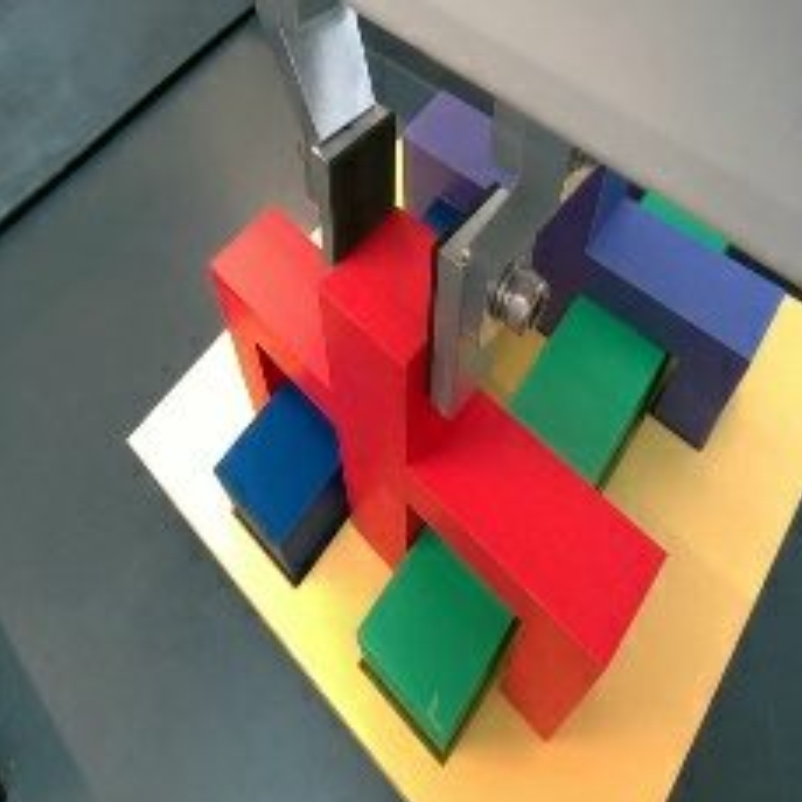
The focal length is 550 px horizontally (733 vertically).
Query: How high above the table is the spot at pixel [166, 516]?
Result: 0.0 inches
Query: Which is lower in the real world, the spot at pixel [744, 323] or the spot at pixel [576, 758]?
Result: The spot at pixel [576, 758]
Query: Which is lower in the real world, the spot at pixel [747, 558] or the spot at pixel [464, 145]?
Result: The spot at pixel [747, 558]
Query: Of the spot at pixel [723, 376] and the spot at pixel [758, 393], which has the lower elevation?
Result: The spot at pixel [758, 393]
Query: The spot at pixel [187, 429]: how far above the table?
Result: 2.1 inches
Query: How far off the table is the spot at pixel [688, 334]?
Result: 3.6 inches
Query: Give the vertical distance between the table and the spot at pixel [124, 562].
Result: 0.0 inches
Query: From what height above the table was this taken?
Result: 10.0 inches
